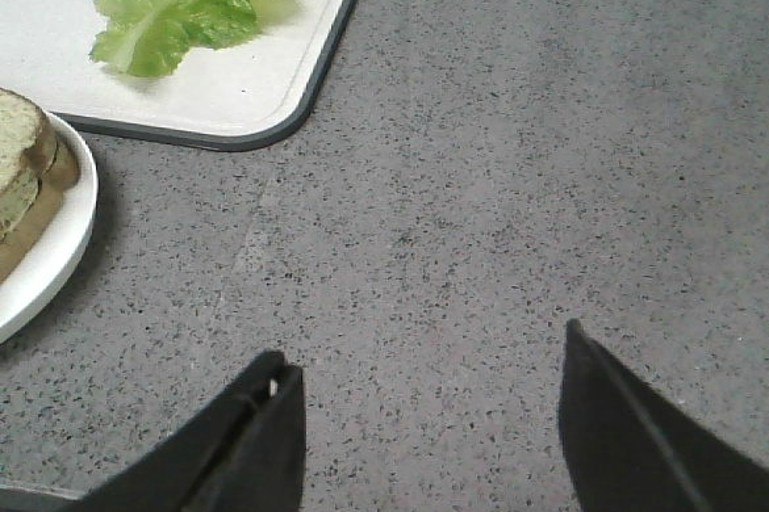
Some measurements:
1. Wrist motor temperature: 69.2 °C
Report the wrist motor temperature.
69.2 °C
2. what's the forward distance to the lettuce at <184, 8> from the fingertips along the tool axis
approx. 35.6 cm
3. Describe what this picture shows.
A gripper's two dark fingers are over a speckled grey surface, with sliced bread on a white plate at the left and a green lettuce leaf on a white board or tray with a dark rim at the top left.
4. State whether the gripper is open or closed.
The gripper is open.
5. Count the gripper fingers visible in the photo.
Two fingers
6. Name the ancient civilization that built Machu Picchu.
Machu Picchu was built by the Inca civilization.
